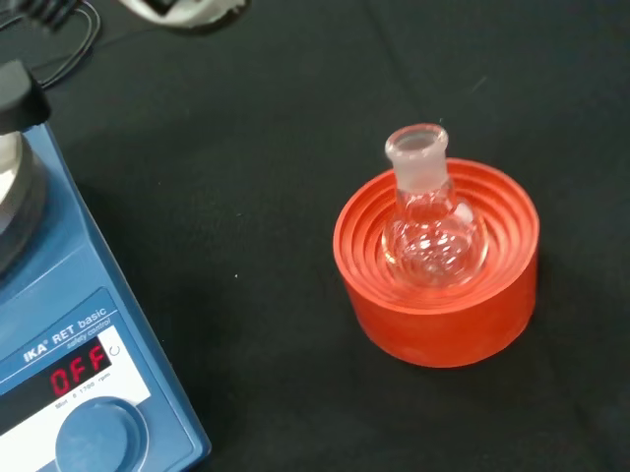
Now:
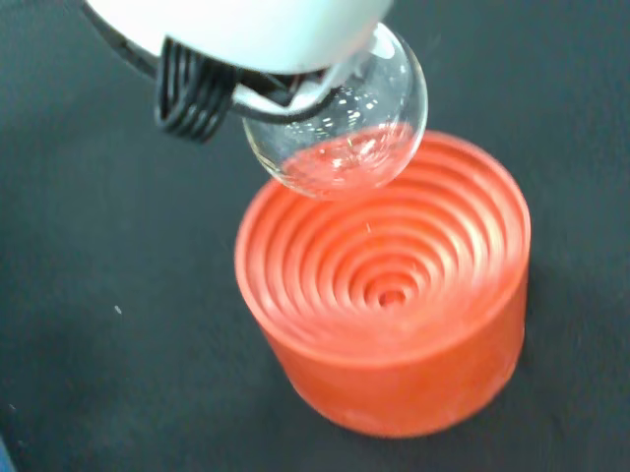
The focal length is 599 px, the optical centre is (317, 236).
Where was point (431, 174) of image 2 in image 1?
[472, 187]
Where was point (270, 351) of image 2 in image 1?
[348, 309]
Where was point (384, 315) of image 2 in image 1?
[434, 284]
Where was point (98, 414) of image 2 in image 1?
[227, 346]
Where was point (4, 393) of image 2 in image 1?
[158, 329]
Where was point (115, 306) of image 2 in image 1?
[235, 274]
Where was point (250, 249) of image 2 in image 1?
[343, 233]
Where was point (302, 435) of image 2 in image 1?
[372, 365]
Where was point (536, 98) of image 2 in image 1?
[559, 128]
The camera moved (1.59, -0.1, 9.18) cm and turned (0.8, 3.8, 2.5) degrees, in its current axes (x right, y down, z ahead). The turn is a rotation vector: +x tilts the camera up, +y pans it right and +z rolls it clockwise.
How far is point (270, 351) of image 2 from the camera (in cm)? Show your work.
In image 1: (348, 309)
Lens distortion: small
Corrected for the turn = (348, 309) rotated by (-0.8, -3.8, -2.5) degrees = (312, 317)
Parallax in x = 312 - 270 = 42 px
Pixels from centre = 312 - 317 = -5 px
Depth = (focal length * move right - pixels from centre * move ahead) / parallax = (599 * 1.59 - (-5) * 9.18) / 42 = (952.41 - (-45.9)) / 42 = 998.31 / 42 = 23.8 cm
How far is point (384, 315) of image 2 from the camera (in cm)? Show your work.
In image 1: (434, 284)
Lens distortion: small
Corrected for the turn = (434, 284) rotated by (-0.8, -3.8, -2.5) degrees = (395, 288)
Parallax in y = 288 - 315 = -27 px
Pixels from centre = 288 - 236 = 52 px
Depth = (focal length * move down - pixels from centre * move ahead) / parallax = (599 * (-0.1) - 52 * 9.18) / (-27) = (-59.9 - 477.36) / (-27) = -537.26 / (-27) = 19.9 cm
